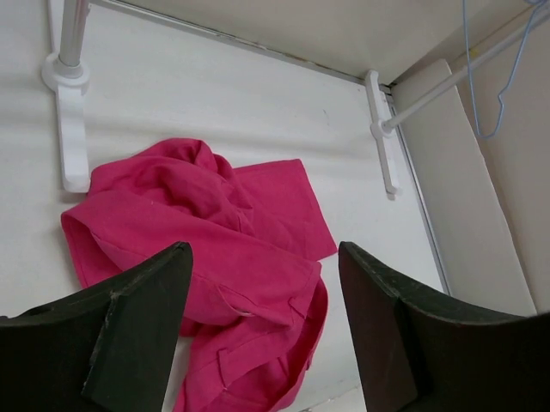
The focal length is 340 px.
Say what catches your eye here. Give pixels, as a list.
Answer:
- thin wire hanger (469, 73)

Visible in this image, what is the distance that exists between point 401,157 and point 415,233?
21.1cm

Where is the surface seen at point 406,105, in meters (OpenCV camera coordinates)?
(0.381, -0.313, 0.990)

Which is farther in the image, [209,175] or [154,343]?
[209,175]

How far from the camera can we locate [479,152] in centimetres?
83.9

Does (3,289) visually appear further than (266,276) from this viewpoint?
No

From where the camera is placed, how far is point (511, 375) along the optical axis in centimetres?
4.6

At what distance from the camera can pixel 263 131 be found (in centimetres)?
65.6

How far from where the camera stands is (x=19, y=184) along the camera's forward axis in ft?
1.350

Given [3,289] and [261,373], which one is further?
[261,373]

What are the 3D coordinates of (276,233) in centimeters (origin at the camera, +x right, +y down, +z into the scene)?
(-0.2, 4.0, 58.0)

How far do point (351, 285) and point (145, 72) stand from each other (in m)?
0.560

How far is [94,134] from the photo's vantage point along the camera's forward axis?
47.9 cm

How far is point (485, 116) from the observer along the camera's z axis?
0.889 m

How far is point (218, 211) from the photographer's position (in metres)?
0.472

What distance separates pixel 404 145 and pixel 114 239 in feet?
2.648

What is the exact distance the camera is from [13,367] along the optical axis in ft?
0.173

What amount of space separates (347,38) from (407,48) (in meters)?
0.189
